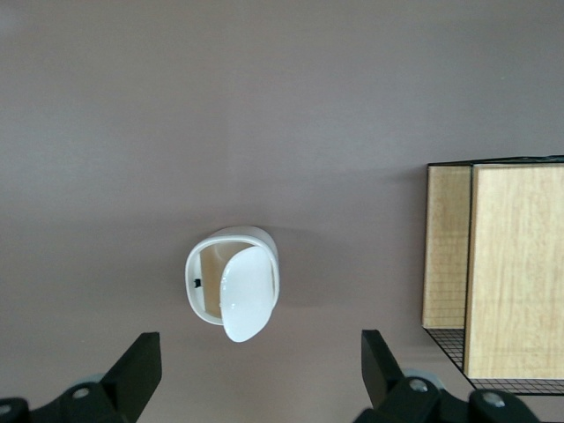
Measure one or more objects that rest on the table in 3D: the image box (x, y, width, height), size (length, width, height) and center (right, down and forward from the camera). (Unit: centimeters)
white plastic trash bin: [185, 226, 94, 116], [14.1, 13.3, 17.6], [-6.9, 9.4, 53.3] cm

